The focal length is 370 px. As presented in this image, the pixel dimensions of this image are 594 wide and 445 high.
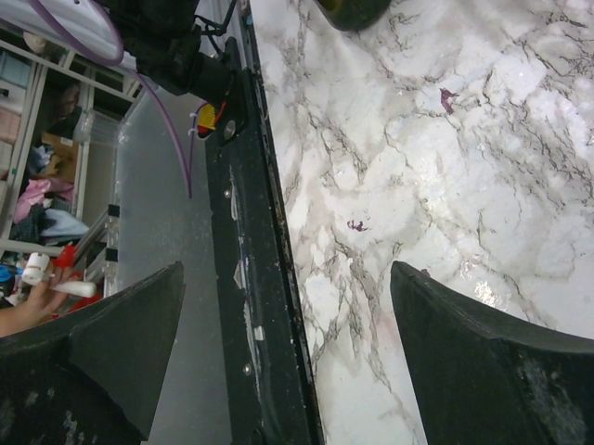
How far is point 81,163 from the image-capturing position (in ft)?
7.180

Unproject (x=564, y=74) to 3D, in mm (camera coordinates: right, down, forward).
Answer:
(180, -102, 244)

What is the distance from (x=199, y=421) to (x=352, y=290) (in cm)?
29.2

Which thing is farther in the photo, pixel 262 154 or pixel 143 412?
pixel 262 154

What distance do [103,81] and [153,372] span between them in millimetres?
3027

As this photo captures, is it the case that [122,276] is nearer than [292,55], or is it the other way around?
[292,55]

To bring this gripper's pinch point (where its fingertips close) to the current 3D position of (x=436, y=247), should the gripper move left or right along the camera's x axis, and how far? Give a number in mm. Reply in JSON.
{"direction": "right", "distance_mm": 113}

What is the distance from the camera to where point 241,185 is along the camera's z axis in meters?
0.505

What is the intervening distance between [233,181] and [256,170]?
2.02 inches

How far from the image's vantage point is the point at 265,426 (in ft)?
1.236

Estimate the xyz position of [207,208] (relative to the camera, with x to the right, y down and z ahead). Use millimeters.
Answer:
(-142, -26, 561)

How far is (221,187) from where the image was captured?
0.541 m

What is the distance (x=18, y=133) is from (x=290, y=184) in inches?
91.54

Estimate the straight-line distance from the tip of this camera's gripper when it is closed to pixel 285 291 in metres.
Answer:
0.259

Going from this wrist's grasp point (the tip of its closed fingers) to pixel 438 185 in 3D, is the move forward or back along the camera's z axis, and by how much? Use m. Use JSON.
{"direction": "forward", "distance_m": 0.146}

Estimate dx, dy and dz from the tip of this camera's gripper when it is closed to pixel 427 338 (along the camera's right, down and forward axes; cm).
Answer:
(4.3, 1.4, -4.4)

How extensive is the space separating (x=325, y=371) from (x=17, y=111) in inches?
101.39

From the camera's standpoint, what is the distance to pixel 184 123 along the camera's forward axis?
0.687 m

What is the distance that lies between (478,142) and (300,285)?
0.216 m

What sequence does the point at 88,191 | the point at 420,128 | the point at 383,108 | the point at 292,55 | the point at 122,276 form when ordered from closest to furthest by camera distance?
1. the point at 420,128
2. the point at 383,108
3. the point at 292,55
4. the point at 122,276
5. the point at 88,191

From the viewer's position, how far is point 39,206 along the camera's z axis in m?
1.841

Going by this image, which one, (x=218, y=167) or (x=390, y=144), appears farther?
(x=218, y=167)

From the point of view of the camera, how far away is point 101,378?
0.291ft

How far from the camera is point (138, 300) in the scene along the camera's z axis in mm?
109

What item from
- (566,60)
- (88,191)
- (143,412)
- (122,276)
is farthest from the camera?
(88,191)

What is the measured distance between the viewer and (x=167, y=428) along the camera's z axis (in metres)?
0.517

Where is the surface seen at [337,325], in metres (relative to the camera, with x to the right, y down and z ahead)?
(0.035, 0.094, 0.341)
